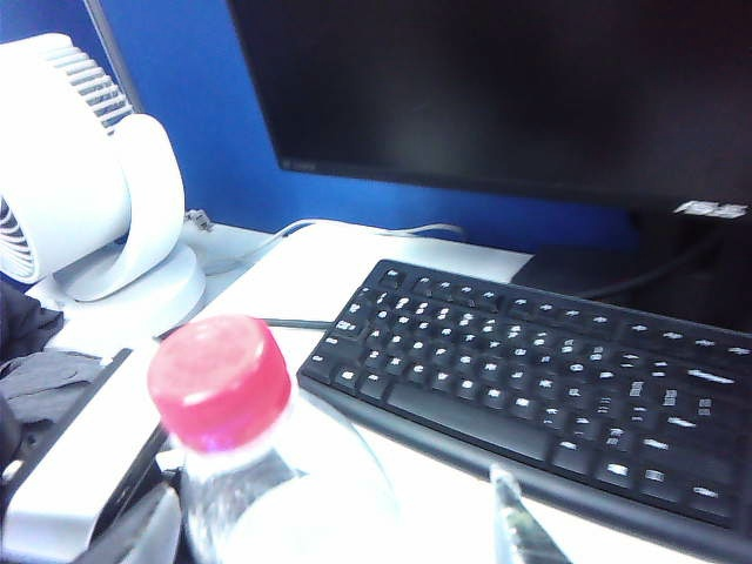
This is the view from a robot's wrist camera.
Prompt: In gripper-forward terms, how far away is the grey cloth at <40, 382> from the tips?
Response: Approximately 24.4 centimeters.

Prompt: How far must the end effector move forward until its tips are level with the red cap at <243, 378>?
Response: 2.4 centimeters ahead.

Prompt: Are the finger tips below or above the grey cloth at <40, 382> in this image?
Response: The finger tips appear below the grey cloth at <40, 382> in the image.

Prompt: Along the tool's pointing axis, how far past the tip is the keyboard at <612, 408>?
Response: Approximately 18.5 centimeters.

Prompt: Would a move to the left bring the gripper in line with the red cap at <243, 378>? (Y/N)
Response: Y.

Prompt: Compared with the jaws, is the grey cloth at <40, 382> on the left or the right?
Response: Easy: left.

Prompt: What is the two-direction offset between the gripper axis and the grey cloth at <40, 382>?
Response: It's 26.0 centimeters left and 20.2 centimeters down.

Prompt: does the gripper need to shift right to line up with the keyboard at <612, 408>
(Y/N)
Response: Y.

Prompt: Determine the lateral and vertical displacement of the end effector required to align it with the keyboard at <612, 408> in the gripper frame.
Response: The gripper should go 14.9 centimeters right and 16.1 centimeters down.

